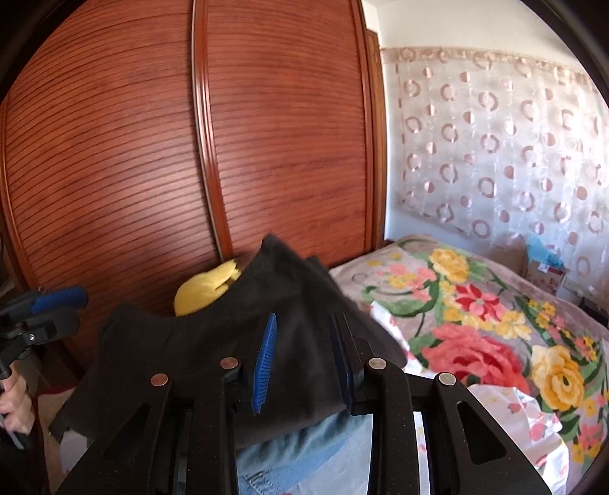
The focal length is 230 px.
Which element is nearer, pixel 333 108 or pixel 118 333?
pixel 118 333

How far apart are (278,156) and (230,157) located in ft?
0.542

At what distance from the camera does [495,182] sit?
3.728 feet

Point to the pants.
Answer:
[212, 343]

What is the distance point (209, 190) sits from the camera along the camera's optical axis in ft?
2.074

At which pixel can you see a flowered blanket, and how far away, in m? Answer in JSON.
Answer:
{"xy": [476, 324], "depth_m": 0.606}

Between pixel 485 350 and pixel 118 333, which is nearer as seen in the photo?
pixel 118 333

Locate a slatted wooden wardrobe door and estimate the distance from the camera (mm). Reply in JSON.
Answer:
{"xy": [152, 152], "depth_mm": 508}

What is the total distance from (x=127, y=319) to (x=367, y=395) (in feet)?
0.762

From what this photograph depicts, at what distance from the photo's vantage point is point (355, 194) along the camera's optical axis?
0.989 m

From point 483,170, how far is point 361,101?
1.041 m

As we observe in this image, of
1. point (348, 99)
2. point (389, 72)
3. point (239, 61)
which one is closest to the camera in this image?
point (239, 61)

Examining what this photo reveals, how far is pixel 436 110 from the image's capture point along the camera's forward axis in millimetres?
1279

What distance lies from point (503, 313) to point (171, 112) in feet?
4.124

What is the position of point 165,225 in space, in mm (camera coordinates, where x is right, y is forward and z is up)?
(-408, 606, 100)

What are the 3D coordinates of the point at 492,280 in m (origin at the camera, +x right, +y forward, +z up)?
(0.802, 0.772, -0.090)

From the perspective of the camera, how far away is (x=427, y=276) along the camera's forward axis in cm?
84.1

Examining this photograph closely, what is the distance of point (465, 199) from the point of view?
1.381 meters

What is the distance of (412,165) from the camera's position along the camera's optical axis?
167.7cm

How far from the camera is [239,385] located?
7.2 cm
